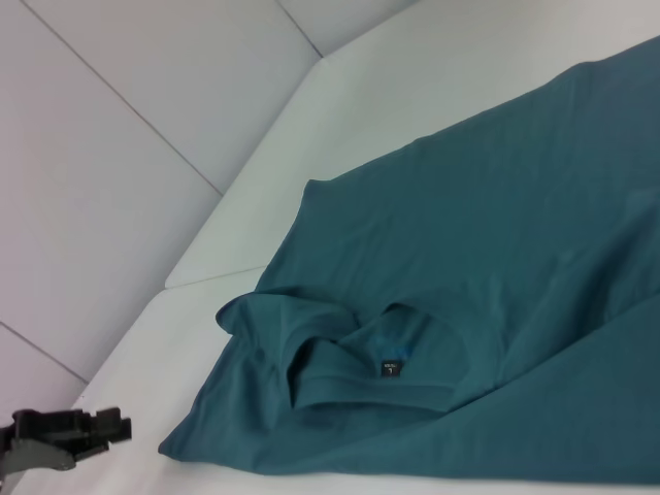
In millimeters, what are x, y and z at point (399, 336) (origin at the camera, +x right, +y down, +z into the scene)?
(50, 67, 488)

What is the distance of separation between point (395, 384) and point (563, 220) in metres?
0.169

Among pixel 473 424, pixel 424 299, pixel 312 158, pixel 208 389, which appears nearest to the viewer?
pixel 473 424

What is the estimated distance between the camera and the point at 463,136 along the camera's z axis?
2.108 feet

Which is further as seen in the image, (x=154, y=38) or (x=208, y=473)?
(x=154, y=38)

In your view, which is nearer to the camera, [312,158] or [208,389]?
[208,389]

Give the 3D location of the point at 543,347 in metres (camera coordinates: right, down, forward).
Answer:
(0.126, 0.058, 0.381)

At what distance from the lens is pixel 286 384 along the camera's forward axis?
0.517 m

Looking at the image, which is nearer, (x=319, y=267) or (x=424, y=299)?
(x=424, y=299)

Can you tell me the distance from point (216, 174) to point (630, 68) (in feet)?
2.423

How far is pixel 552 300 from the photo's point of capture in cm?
40.4

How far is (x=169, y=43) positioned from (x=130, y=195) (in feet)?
0.867

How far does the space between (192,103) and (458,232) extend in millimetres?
686

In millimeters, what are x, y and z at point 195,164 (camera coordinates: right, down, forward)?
(-243, -149, 1080)

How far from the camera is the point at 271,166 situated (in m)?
1.024

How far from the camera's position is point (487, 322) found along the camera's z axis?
1.421 feet

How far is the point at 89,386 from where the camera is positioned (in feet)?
2.941

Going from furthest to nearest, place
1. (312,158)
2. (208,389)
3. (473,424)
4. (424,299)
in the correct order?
1. (312,158)
2. (208,389)
3. (424,299)
4. (473,424)

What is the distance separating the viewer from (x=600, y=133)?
0.492 meters

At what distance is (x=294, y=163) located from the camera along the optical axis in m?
0.959

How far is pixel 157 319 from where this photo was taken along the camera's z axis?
2.938 feet

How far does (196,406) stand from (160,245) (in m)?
0.476

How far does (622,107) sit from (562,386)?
25.5 cm
